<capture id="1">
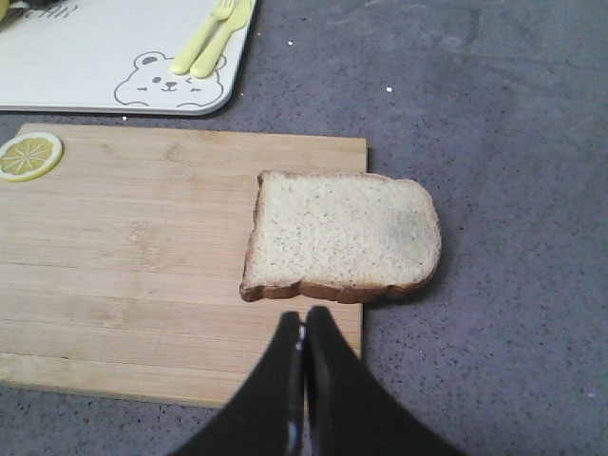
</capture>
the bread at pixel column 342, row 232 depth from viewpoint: 13 inches
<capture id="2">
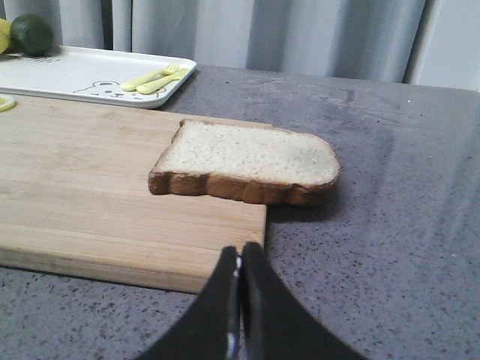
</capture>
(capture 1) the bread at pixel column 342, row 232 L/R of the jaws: right
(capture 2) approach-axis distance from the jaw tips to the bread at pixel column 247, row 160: 7 inches
